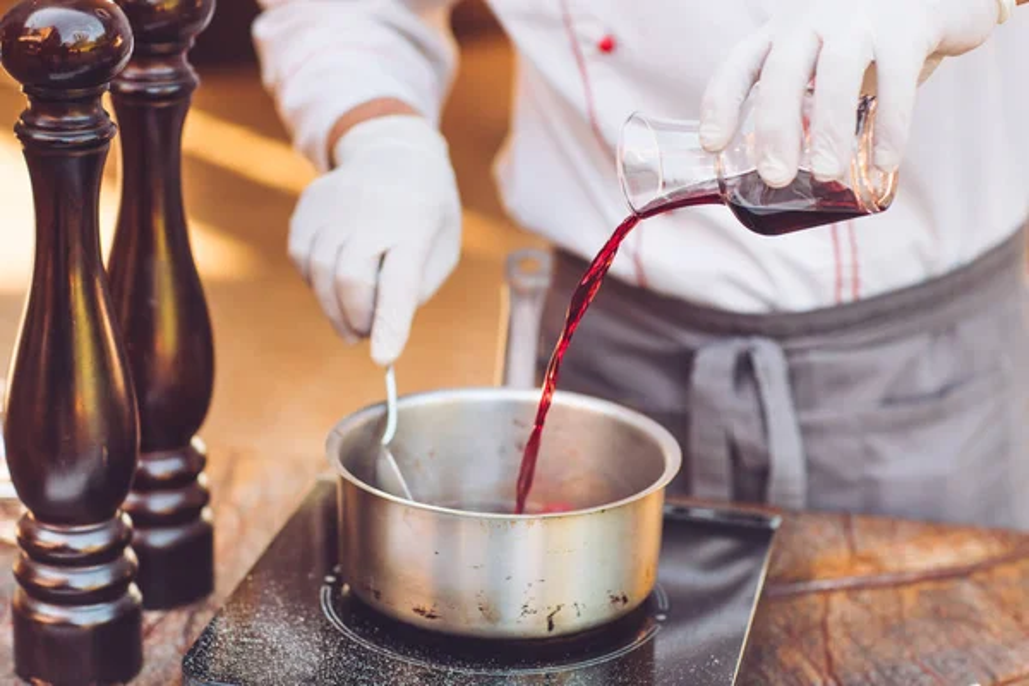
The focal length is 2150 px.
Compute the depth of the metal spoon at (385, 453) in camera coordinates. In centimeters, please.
Estimated at 122.4 centimeters.

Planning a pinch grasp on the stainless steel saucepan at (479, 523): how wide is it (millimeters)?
It's about 197 millimeters across.

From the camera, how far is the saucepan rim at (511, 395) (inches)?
The saucepan rim at (511, 395) sits about 49.3 inches away.

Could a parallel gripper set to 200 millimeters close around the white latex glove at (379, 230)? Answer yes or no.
Yes.

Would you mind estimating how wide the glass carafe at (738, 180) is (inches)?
I'd say 2.9 inches.

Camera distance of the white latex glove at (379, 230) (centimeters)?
132.9 centimeters, roughly.

